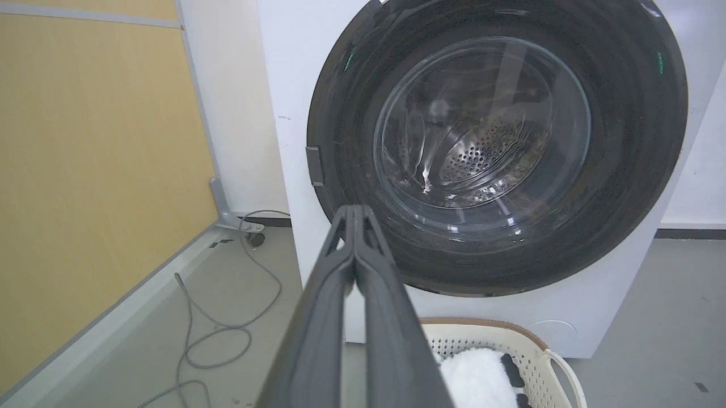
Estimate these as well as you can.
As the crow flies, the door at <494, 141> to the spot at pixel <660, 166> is 21.0 cm.
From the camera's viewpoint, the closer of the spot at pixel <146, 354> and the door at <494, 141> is the door at <494, 141>.
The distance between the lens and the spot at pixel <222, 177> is 113.0 cm.
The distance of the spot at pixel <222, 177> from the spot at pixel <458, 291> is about 101.5 cm.
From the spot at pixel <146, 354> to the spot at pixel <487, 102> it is 94.3 cm.
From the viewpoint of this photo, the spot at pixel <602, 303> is 49.1 cm away.
